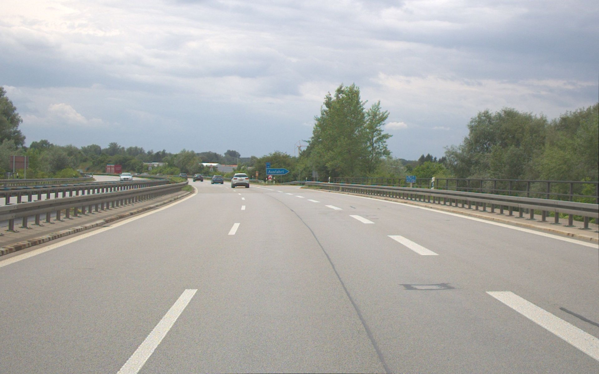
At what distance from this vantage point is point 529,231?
26408 mm

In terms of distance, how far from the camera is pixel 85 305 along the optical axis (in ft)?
40.3

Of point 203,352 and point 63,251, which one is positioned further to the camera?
point 63,251

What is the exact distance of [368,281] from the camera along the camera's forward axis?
14.8 metres

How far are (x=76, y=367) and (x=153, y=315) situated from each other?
304 centimetres

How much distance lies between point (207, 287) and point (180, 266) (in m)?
3.24

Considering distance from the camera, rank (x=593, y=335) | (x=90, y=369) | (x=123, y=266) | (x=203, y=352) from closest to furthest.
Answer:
(x=90, y=369), (x=203, y=352), (x=593, y=335), (x=123, y=266)

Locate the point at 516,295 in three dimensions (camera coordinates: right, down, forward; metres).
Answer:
(2.66, 1.36, 12.99)

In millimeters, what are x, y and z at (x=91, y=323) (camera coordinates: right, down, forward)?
(-2081, 1412, 10783)

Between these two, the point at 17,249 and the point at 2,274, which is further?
the point at 17,249

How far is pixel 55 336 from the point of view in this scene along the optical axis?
990 centimetres

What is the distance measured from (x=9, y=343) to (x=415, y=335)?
3.68 meters

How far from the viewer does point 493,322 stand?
10.8 meters

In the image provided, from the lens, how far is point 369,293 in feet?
44.1

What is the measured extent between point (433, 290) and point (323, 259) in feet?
16.7

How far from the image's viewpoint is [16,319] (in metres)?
11.2

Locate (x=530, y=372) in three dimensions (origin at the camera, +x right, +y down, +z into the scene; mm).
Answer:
(1778, 1433, 8140)

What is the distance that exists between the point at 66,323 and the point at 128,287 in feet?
10.8

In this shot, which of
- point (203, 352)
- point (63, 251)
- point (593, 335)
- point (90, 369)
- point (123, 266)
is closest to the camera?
point (90, 369)

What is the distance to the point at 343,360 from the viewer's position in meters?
8.64

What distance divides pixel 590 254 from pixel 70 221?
1474 centimetres

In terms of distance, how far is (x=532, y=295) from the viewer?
12976 mm

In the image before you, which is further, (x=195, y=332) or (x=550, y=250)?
(x=550, y=250)
